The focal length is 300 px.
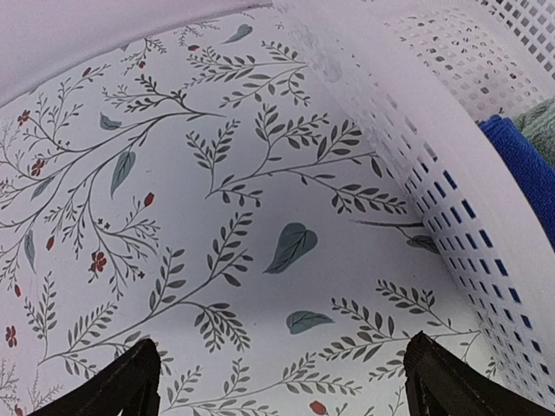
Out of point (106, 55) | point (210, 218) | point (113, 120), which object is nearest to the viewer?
point (210, 218)

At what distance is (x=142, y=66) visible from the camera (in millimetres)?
199

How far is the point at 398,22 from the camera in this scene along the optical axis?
19.6cm

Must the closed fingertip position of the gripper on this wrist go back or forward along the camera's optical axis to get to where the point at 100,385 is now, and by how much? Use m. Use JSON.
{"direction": "back", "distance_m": 0.033}

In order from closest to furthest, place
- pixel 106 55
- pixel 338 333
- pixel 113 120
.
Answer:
1. pixel 338 333
2. pixel 113 120
3. pixel 106 55

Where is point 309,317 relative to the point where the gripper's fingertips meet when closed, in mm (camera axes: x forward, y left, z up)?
(48, -14, -4)

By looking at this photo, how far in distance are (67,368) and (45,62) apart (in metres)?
0.276

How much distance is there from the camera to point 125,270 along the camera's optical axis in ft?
0.500

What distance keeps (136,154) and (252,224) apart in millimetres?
91

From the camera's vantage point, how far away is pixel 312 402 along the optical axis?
0.417 feet

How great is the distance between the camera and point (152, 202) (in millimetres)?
164

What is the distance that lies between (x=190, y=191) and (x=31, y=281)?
137 mm

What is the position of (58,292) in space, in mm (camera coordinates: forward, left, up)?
(149, 143, -56)

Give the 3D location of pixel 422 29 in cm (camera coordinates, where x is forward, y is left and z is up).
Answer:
(19.3, -11.8, 14.5)

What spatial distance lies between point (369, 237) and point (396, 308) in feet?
0.135

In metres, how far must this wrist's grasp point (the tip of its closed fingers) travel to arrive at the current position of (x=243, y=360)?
0.053

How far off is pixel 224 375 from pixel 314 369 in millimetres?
46

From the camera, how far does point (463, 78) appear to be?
0.178 m

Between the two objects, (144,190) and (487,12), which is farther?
(487,12)

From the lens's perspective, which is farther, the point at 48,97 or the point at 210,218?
the point at 48,97

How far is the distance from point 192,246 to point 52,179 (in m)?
0.129

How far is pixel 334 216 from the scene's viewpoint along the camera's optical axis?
156 mm

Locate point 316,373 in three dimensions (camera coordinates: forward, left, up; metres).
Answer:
(0.132, -0.019, -0.084)

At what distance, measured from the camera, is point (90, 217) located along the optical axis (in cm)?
16.3

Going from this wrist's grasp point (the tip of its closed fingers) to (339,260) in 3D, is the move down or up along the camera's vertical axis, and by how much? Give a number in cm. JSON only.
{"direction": "up", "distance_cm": 2.4}

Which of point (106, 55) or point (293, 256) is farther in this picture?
point (106, 55)

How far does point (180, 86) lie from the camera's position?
0.189 metres
